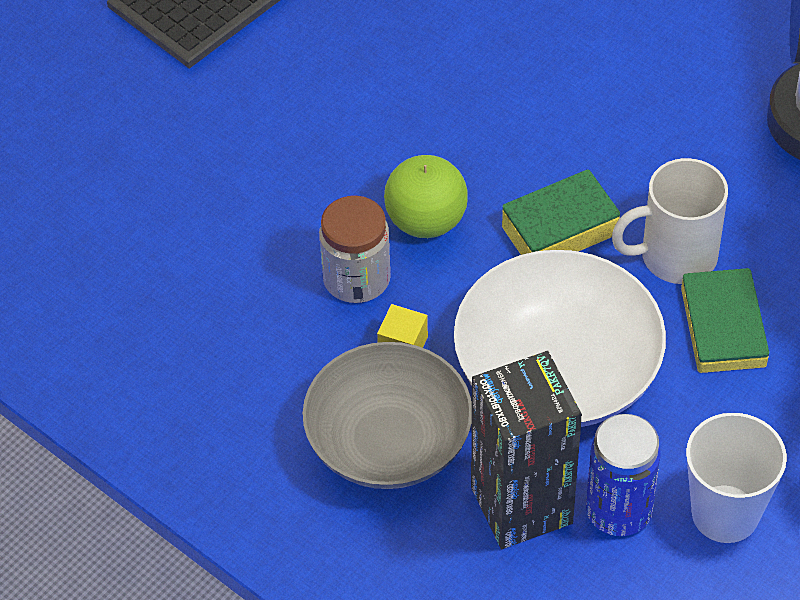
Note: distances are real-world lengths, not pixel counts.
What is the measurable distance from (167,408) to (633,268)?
479 mm

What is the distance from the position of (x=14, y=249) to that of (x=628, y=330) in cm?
61.8

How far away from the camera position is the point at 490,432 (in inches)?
76.93

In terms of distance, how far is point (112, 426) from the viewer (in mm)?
2153

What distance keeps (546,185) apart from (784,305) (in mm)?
273

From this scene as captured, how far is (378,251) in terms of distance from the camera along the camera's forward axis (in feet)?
7.127

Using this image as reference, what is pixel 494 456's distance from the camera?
1969mm

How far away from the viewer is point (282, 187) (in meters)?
2.317

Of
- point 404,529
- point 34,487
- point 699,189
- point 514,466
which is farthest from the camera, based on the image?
point 34,487

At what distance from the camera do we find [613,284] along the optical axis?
2195mm

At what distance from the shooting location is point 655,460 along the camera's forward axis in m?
1.996

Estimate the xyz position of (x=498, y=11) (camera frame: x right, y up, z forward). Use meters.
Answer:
(0.106, 0.311, 2.453)

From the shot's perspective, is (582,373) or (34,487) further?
(34,487)

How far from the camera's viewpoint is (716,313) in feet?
7.167

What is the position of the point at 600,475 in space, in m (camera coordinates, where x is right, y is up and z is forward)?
(0.176, -0.154, 1.999)

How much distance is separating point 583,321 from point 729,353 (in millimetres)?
146

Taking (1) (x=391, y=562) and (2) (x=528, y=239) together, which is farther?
(2) (x=528, y=239)
